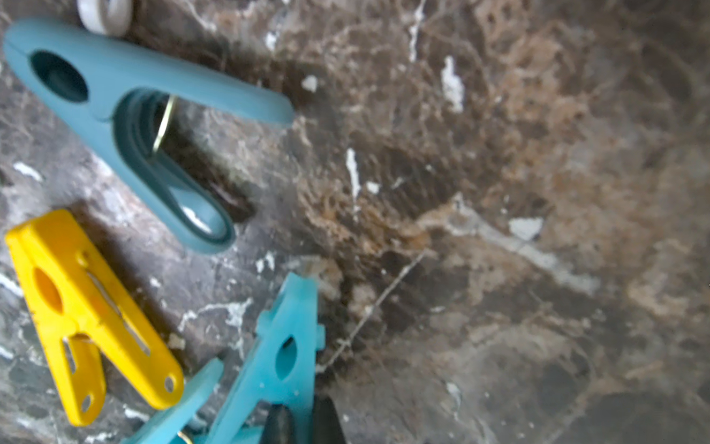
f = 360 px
Q1. distance camera the marble table near <568, 145>
(in cm)
A1. About 8.6 cm

Q2. Say whether the turquoise clothespin near <242, 396> sits closer to the lens than the teal clothespin near <122, 84> does. (yes/no)
A2. No

Q3. Can you tell how far the point at <477, 399> is from the camera (cm)?
A3. About 10.7 cm

